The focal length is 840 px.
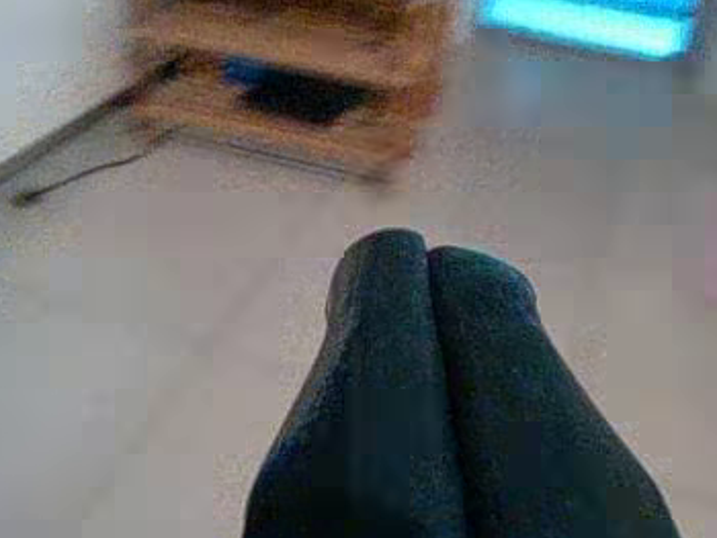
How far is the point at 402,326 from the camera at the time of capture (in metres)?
0.077

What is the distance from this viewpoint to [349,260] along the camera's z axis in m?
0.100

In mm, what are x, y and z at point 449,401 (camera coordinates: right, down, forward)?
(8, 11, 73)

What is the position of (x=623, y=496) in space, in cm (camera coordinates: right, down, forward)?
(2.0, 1.7, 6.4)

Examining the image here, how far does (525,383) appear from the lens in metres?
0.072

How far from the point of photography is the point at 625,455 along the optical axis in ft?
0.223

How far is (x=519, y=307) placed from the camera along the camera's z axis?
83 mm

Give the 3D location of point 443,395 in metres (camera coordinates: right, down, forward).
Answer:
(0.007, 0.011, 0.072)

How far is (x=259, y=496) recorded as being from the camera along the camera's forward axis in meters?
0.068

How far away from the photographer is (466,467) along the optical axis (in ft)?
0.214

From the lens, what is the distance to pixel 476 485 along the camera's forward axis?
6.3cm

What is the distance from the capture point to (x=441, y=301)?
0.277ft
